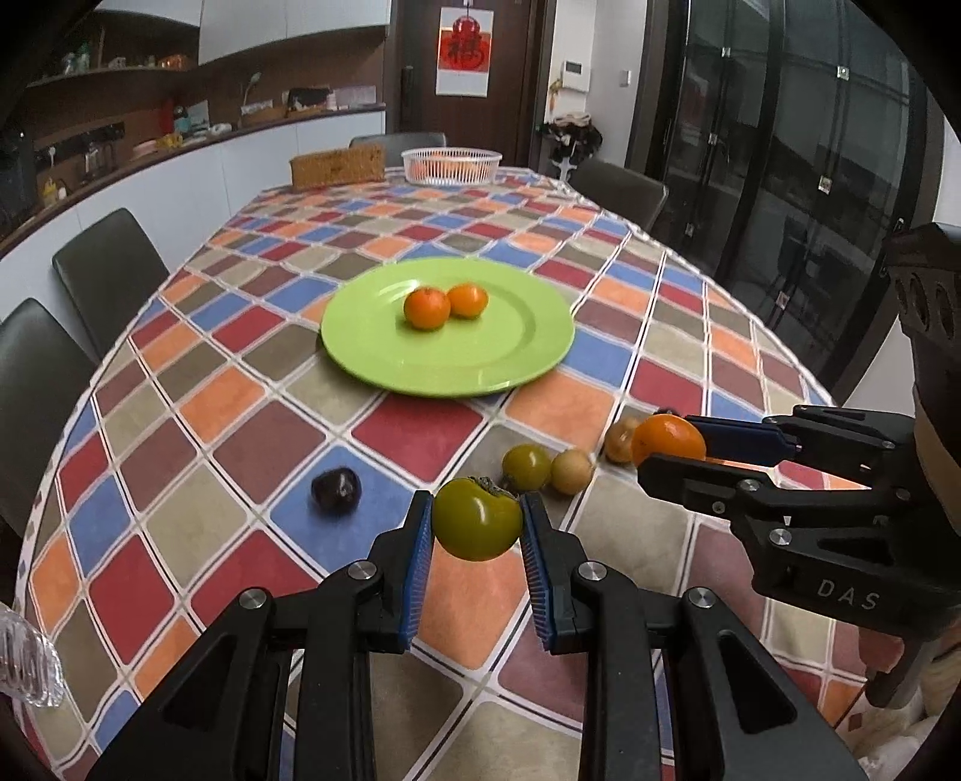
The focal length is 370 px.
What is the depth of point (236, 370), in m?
0.270
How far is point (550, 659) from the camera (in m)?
0.143
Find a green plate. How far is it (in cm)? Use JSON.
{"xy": [511, 354], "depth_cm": 28.9}
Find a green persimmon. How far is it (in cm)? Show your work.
Location: (477, 519)
Opposite edges: (432, 519), (522, 519)
Apparent span = 522 - 432 = 90 px
Physical span ≈ 2.7 cm
Distance = focal length * physical span / apparent span = 370 * 2.7 / 90 = 11.1 cm
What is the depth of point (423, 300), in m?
0.293
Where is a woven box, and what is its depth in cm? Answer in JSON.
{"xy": [338, 163], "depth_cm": 74.7}
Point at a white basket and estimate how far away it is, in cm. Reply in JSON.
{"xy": [451, 165], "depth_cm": 75.7}
